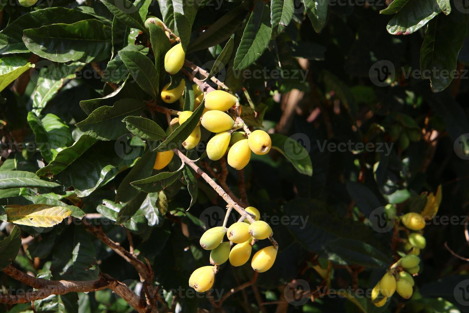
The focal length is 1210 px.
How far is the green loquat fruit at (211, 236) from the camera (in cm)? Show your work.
Endpoints: (203, 248), (224, 227)
Physical size: about 3.7 cm
Size in pixels = sqrt((224 - 203)^2 + (248 - 227)^2) = 30 px
Distance = focal length * physical size / size in pixels = 1210 * 3.7 / 30 = 149.2 cm
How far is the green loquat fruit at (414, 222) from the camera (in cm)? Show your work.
Endpoints: (401, 221), (425, 221)
Physical size: about 3.6 cm
Size in pixels = 425 - 401 = 24 px
Distance = focal length * physical size / size in pixels = 1210 * 3.6 / 24 = 181.5 cm
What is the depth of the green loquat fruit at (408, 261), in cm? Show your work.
Endpoints: (399, 261), (420, 261)
Physical size: about 3.0 cm
Size in pixels = 420 - 399 = 21 px
Distance = focal length * physical size / size in pixels = 1210 * 3.0 / 21 = 172.9 cm
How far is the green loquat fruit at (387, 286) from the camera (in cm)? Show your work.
Endpoints: (387, 272), (387, 297)
Physical size: about 3.7 cm
Size in pixels = 297 - 272 = 25 px
Distance = focal length * physical size / size in pixels = 1210 * 3.7 / 25 = 179.1 cm
